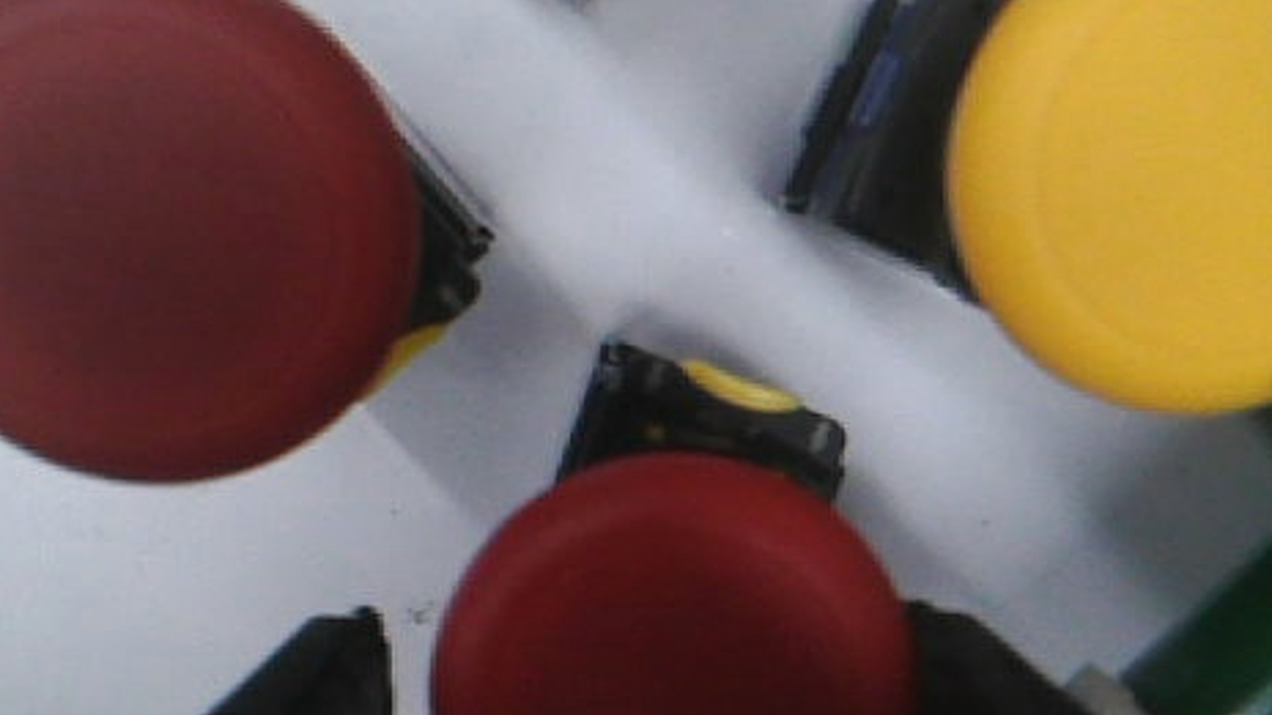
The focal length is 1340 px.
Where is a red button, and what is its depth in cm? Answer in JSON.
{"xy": [670, 686], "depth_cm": 10.5}
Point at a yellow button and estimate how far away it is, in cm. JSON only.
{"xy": [1202, 149], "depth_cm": 10.0}
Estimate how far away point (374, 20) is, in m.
0.17
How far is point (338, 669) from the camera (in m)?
0.11
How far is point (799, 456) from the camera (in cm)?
15.4
